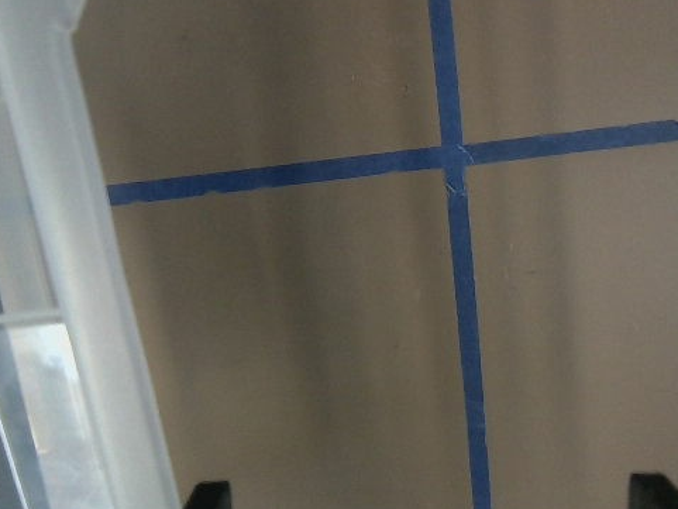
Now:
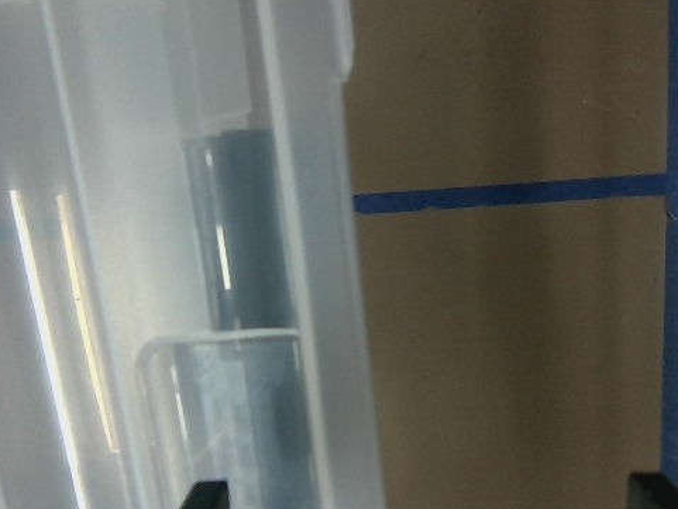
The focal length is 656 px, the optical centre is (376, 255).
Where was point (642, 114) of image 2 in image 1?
[411, 89]
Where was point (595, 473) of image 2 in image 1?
[405, 446]
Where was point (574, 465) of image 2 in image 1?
[384, 441]
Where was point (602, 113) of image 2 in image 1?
[372, 89]
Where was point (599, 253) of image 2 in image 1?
[385, 229]
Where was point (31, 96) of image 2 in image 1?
out of view
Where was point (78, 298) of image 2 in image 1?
out of view
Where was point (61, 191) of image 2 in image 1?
out of view
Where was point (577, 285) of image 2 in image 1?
[367, 262]
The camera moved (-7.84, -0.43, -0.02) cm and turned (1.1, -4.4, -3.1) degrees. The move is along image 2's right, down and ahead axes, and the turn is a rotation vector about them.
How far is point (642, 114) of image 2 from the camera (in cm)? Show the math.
In image 1: (411, 89)
Lens distortion: small
Without the rotation = (411, 89) rotated by (-1.1, 4.4, 3.1) degrees = (470, 105)
Disparity in x = 470 − 642 = -172 px
Pixels from centre = 470 − 376 = 94 px
Depth = (focal length × move right − pixels from centre × move ahead) ÷ disparity = (656 × (-7.84) − 94 × (-0.02)) ÷ (-172) = (-5143.04 − (-1.88)) ÷ (-172) = -5141.16 ÷ (-172) = 29.9 cm
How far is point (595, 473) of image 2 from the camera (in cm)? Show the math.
In image 1: (405, 446)
Lens distortion: small
Without the rotation = (405, 446) rotated by (-1.1, 4.4, 3.1) degrees = (445, 464)
Disparity in x = 445 − 595 = -150 px
Pixels from centre = 445 − 376 = 69 px
Depth = (focal length × move right − pixels from centre × move ahead) ÷ disparity = (656 × (-7.84) − 69 × (-0.02)) ÷ (-150) = (-5143.04 − (-1.38)) ÷ (-150) = -5141.66 ÷ (-150) = 34.3 cm
